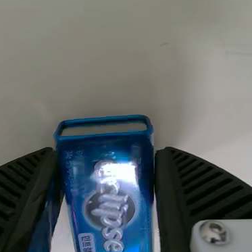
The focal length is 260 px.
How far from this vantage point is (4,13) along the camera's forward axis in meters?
0.10

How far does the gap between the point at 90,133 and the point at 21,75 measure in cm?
3.7

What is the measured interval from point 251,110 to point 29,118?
10.4 centimetres

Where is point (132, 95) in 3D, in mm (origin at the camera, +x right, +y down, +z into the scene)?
(3, -13, 117)

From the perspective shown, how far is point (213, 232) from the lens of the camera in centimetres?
6.5

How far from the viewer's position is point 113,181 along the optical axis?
11.0 centimetres

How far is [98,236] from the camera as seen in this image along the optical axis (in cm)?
11.7

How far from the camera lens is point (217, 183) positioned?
92 mm

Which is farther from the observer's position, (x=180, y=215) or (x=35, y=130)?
(x=35, y=130)

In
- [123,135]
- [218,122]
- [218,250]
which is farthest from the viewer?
[218,122]

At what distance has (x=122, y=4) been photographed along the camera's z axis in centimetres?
10.6

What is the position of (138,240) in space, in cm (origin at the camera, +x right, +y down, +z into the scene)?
(0.6, 5.2, 11.8)

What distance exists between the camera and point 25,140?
11.5cm

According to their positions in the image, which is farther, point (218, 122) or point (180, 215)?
point (218, 122)

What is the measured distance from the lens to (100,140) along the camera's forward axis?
0.344ft

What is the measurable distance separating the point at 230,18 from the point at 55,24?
0.244 feet

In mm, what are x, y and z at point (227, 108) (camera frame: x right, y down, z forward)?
(49, -8, 127)

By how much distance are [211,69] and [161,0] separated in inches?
1.47

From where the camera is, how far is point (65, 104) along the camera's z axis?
113mm

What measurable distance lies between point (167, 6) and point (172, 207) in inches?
3.13

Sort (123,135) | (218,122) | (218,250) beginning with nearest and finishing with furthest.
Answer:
(218,250)
(123,135)
(218,122)

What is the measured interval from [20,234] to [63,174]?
0.124ft
